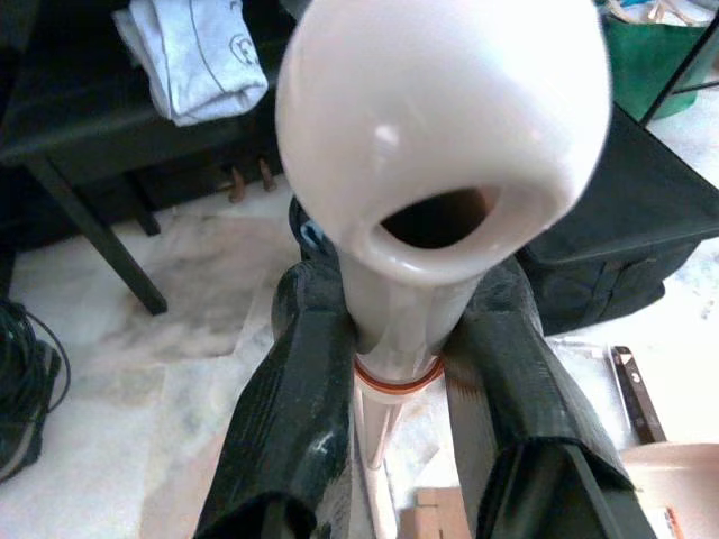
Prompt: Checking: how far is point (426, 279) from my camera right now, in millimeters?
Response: 63 mm.

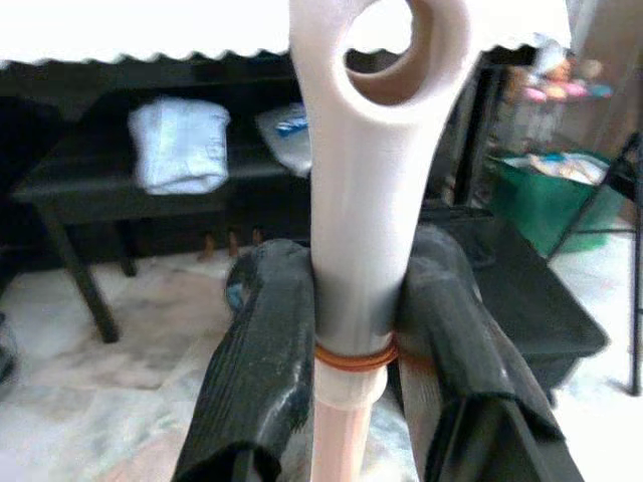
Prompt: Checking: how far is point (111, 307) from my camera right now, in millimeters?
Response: 1078 mm.

